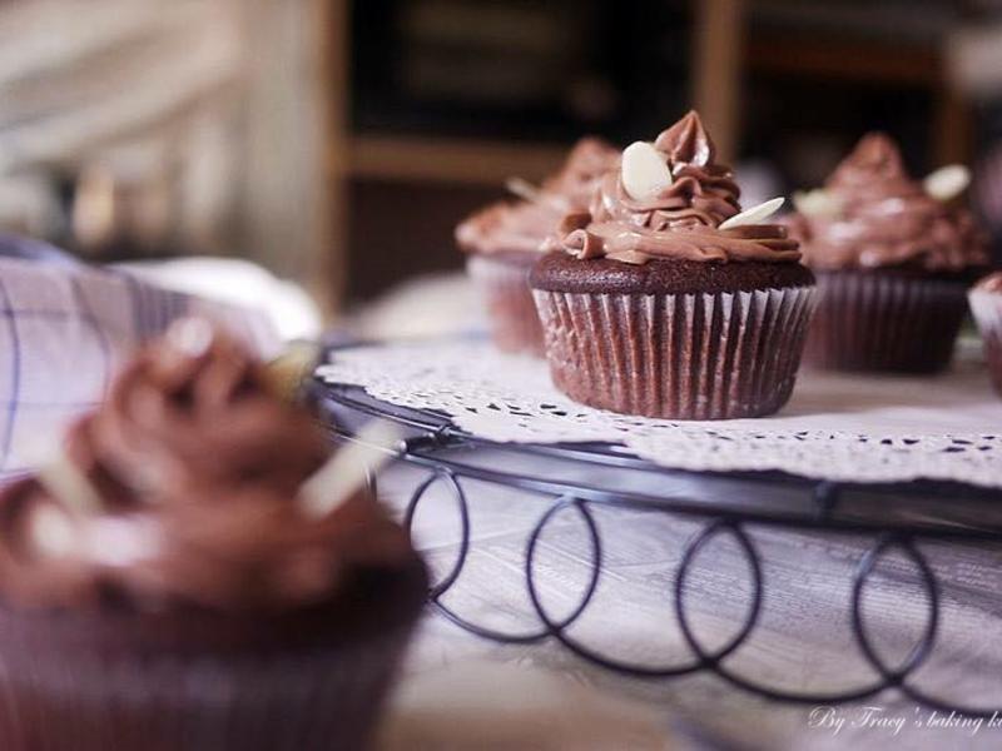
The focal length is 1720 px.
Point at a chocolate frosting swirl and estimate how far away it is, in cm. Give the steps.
Position in the image: (673, 212)
Opposite edges: (560, 224), (780, 227)
Span in pixels = sqrt((780 - 560)**2 + (227 - 224)**2) = 220 px
Real span ~ 5.3 cm
Distance = focal length * real span / span in pixels = 1720 * 5.3 / 220 = 41.4 cm
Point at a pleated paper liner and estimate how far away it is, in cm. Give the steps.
Position in the image: (678, 349)
Opposite edges: (547, 349), (800, 352)
Span in pixels = sqrt((800 - 547)**2 + (352 - 349)**2) = 253 px
Real span ~ 6.0 cm
Distance = focal length * real span / span in pixels = 1720 * 6.0 / 253 = 40.8 cm
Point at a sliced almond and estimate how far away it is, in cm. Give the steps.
Position in the image: (348, 470)
Opposite edges: (303, 511), (397, 426)
Span in pixels = sqrt((397 - 303)**2 + (511 - 426)**2) = 127 px
Real span ~ 2.1 cm
Distance = focal length * real span / span in pixels = 1720 * 2.1 / 127 = 28.4 cm
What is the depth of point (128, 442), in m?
0.282
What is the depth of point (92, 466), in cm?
28.5
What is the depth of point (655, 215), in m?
0.409
